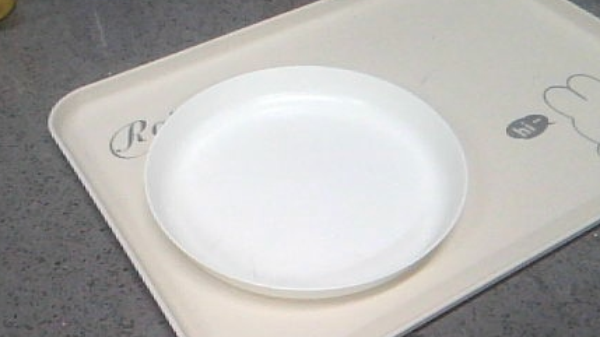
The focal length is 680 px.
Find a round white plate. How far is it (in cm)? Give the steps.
Pixel: (306, 182)
Opposite edges: (146, 181), (466, 181)
Size in pixels = 466 - 146 = 320 px
Actual size ≈ 18.0 cm
Depth = focal length * actual size / size in pixels = 680 * 18.0 / 320 = 38.2 cm
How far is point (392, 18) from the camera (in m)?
0.51
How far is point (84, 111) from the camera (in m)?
0.45
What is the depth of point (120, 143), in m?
0.43
